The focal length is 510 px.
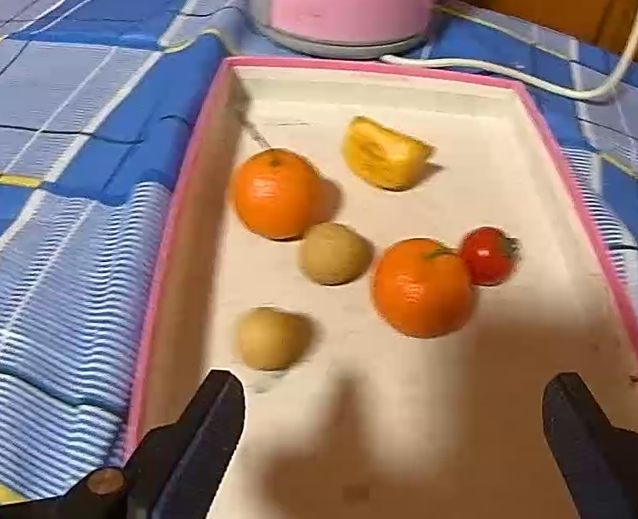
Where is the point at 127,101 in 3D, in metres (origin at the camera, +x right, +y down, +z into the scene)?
(-0.129, -0.102, 0.311)

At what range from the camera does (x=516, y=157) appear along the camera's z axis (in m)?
0.287

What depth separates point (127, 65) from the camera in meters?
0.340

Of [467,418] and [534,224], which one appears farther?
[534,224]

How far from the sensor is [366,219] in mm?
249

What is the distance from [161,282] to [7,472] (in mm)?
98

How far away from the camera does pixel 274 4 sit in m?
0.334

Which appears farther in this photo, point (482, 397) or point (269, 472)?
point (482, 397)

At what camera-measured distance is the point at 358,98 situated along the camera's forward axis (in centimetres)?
30.4

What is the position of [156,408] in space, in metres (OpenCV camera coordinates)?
(-0.057, 0.051, 0.165)

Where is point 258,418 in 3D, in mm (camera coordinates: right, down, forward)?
(-23, 58, 180)

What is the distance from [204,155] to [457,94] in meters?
0.162

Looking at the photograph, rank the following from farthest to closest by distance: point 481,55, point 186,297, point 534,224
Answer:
point 481,55
point 534,224
point 186,297

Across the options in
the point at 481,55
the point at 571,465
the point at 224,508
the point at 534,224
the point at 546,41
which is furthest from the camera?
the point at 546,41

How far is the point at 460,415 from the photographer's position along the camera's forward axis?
0.185 m

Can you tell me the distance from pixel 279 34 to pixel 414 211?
0.612 feet

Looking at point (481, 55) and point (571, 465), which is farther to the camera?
point (481, 55)

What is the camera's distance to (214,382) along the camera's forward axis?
109 mm

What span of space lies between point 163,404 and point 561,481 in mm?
149

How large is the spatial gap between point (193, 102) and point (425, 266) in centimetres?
16.7

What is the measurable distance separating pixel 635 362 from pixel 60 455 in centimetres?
22.7

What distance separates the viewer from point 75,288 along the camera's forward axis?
21.4 centimetres

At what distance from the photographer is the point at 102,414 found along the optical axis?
0.154 metres
